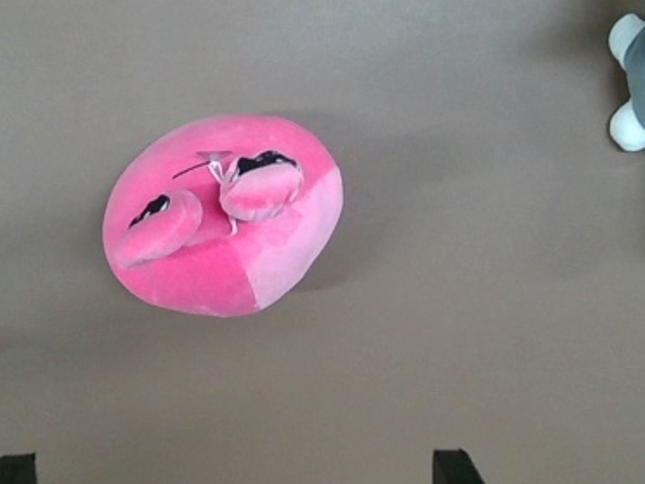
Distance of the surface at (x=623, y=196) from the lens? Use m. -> Its depth is about 0.595m.
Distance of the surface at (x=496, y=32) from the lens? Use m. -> About 0.560m from the camera.
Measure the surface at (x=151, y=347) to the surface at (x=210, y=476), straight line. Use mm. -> My estimate is 141mm.
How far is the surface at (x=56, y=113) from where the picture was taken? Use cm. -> About 56.2cm.
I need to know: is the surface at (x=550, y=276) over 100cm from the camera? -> No.
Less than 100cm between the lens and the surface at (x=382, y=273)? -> Yes.
